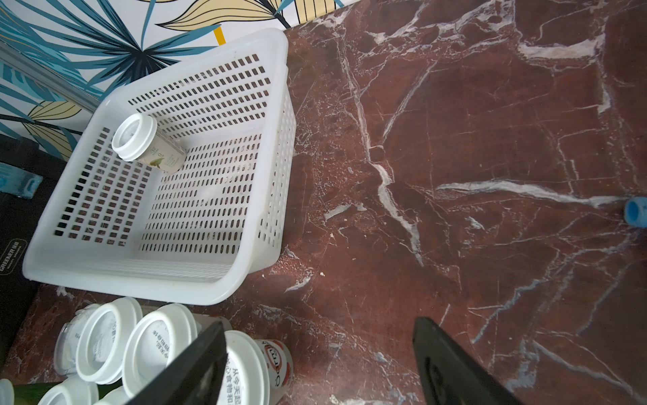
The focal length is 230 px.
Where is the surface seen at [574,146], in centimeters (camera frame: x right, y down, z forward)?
(22.6, -4.2, 20.0)

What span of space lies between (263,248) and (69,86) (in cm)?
84.7

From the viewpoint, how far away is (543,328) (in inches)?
6.66

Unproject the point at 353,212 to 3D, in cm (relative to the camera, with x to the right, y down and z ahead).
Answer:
(4.1, 1.4, 25.5)

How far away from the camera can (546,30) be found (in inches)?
9.62

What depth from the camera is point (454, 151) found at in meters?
0.237

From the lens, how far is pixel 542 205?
0.194 metres

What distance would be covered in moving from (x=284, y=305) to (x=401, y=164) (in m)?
0.195

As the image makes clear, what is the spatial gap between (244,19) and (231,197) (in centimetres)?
35.7

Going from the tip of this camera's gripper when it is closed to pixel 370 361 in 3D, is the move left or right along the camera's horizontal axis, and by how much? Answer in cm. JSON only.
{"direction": "right", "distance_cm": 4.6}

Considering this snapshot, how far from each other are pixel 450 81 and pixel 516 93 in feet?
0.215

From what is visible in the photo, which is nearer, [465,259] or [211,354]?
[211,354]

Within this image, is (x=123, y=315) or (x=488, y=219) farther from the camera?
(x=123, y=315)

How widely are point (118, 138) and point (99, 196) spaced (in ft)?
0.283

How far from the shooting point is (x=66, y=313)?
38.7cm

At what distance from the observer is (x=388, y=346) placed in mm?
201

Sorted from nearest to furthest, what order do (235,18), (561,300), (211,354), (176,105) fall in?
(211,354)
(561,300)
(176,105)
(235,18)

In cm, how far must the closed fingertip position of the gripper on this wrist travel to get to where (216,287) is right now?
9.9

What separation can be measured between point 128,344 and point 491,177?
369 millimetres

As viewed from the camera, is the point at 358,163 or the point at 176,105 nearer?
the point at 358,163

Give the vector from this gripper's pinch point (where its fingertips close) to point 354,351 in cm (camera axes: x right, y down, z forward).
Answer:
(3.3, 8.1, 11.5)

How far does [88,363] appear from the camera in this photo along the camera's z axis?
0.228 m

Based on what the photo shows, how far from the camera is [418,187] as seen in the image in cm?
23.9

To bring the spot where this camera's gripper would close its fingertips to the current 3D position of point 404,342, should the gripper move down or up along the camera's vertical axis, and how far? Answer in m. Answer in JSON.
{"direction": "down", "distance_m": 0.066}

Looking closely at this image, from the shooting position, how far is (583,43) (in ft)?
0.740

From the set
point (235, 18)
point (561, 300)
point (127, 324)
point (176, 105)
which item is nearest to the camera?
point (561, 300)

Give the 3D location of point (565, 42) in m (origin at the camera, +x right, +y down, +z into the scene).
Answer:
(0.254, -0.149, 0.232)
